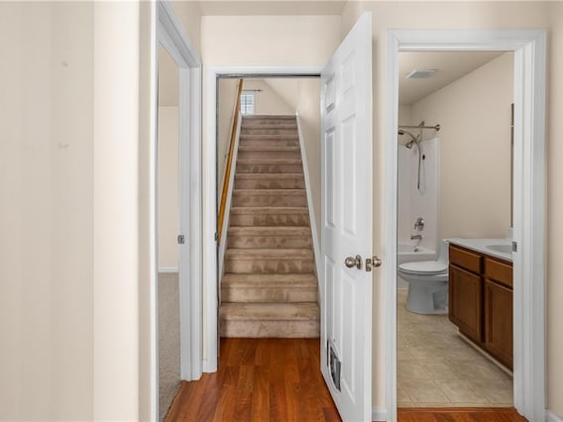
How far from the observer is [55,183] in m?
1.10

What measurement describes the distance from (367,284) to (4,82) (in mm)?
1485

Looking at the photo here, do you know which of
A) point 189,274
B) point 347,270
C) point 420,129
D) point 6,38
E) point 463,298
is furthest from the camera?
point 420,129

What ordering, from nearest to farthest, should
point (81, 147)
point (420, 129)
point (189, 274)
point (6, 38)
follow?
point (6, 38)
point (81, 147)
point (189, 274)
point (420, 129)

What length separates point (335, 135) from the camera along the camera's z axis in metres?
2.18

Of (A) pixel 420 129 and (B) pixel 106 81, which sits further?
(A) pixel 420 129

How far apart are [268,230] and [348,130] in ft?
7.40

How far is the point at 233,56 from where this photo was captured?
2.58 meters

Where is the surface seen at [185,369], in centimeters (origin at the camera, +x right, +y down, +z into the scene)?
(-64, 106, 248)

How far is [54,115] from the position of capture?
1.10 metres

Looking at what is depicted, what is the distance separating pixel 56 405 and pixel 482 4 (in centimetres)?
265

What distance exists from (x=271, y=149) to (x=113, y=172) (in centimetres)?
419

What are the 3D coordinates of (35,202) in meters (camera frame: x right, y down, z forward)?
(-0.69, -0.02, 1.03)

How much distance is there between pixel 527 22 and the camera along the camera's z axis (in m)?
2.08

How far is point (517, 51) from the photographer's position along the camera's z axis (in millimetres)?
2138

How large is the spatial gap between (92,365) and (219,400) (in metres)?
1.16

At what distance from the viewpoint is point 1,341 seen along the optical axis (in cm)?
93

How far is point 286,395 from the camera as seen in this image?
2254mm

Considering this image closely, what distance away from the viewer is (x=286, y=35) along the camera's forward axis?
8.55 ft

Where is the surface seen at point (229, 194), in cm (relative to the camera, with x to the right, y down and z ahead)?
(-60, -19, 431)

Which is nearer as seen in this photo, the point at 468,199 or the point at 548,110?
the point at 548,110

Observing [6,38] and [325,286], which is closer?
[6,38]

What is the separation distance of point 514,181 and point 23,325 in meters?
2.41
